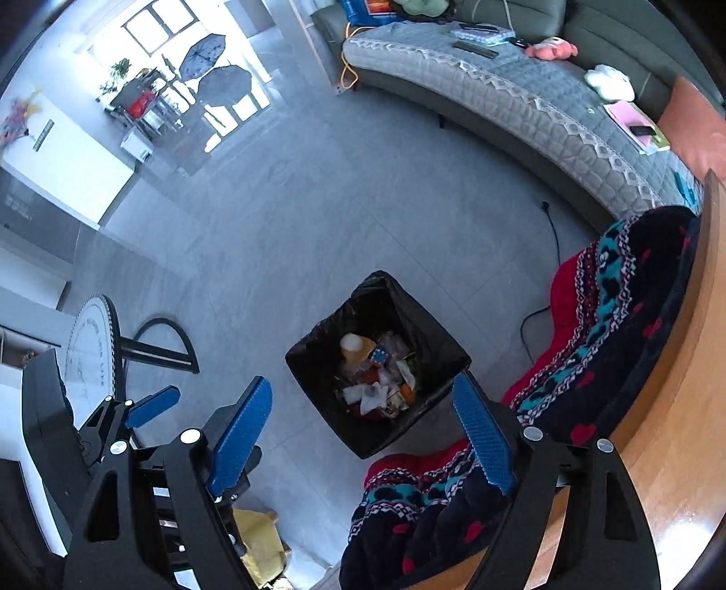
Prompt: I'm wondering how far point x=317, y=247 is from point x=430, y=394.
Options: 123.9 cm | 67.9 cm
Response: 67.9 cm

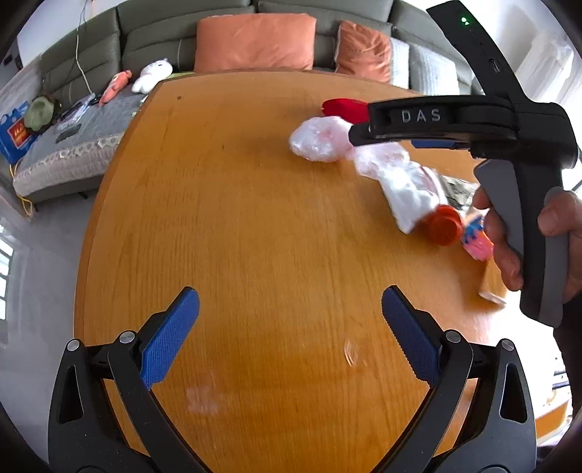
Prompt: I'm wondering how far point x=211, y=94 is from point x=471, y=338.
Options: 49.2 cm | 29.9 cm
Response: 49.2 cm

